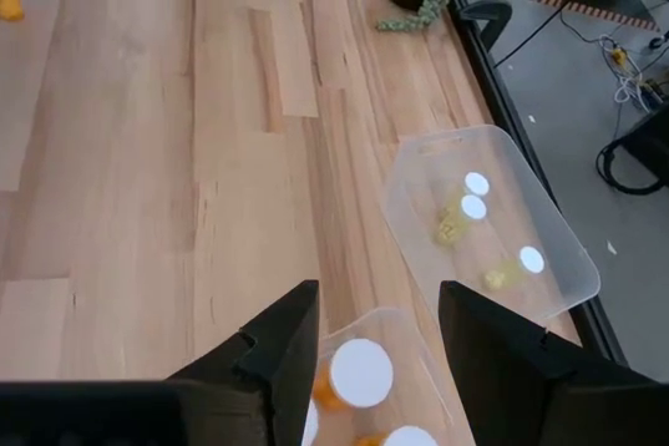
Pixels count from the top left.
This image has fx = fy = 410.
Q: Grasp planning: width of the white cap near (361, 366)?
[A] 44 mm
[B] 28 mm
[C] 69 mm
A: A
